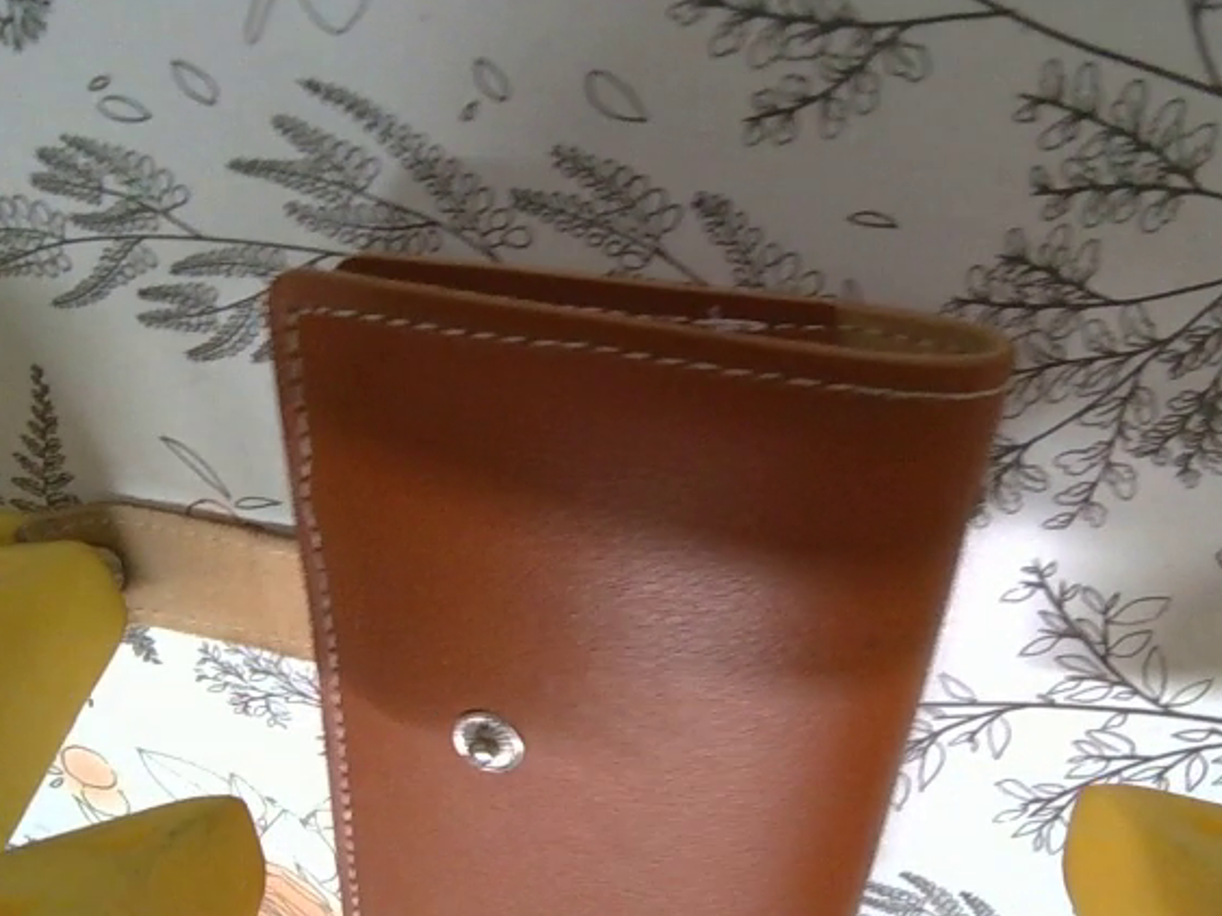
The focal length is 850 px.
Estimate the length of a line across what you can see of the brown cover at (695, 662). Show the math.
Real span ≈ 7.2 cm
Edges: (315, 622), (920, 687)
Span in pixels = √((920 − 315)² + (687 − 622)²) = 608 px
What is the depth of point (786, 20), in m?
0.081
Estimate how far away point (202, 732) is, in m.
0.142
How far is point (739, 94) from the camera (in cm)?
8.4
